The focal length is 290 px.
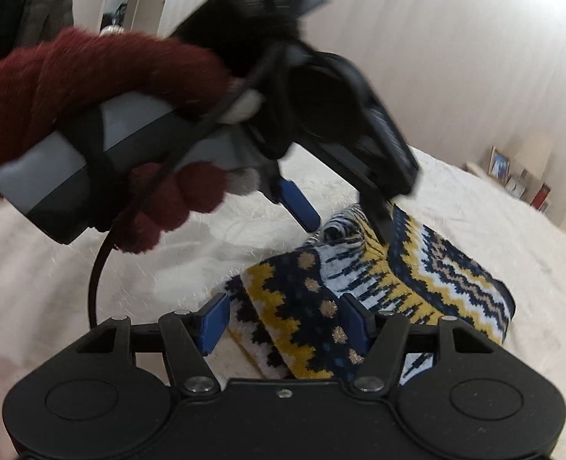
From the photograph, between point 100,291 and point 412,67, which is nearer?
point 100,291

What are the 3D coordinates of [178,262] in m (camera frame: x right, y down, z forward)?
(-0.075, 0.023, 0.195)

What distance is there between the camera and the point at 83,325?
0.459ft

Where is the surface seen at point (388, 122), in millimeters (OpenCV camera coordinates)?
(47, -49, 116)

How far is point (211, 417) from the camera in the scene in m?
0.046

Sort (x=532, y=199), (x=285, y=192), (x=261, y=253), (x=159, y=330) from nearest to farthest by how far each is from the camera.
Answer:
(x=159, y=330) < (x=285, y=192) < (x=261, y=253) < (x=532, y=199)

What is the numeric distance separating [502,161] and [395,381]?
166.3cm

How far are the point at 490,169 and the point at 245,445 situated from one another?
64.16 inches

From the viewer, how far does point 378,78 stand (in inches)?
40.98

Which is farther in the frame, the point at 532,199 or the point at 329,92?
the point at 532,199

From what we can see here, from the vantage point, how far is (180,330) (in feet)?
0.266

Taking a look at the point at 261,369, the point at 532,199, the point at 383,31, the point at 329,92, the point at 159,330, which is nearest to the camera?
the point at 159,330

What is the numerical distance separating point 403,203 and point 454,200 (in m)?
0.160

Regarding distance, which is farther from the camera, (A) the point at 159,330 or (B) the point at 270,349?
(B) the point at 270,349

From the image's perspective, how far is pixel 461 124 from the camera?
1151 mm

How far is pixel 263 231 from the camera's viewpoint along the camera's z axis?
0.242 m

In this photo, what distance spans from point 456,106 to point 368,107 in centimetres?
137.7

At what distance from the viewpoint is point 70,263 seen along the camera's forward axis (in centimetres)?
16.7

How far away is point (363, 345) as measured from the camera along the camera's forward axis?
89 mm

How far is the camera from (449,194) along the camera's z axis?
1.421 feet

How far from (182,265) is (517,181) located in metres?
1.604

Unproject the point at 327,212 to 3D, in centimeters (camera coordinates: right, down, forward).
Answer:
(4.5, -1.8, 28.7)

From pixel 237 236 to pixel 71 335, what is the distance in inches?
5.84
